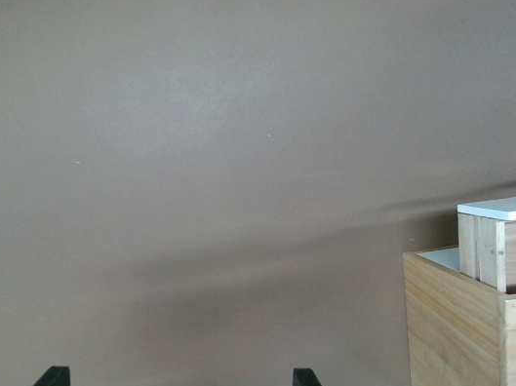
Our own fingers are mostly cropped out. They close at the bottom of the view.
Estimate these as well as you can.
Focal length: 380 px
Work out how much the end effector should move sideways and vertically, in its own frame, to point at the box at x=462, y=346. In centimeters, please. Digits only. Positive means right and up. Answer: 31.8, -9.9
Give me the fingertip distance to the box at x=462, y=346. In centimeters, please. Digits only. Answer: 43.5
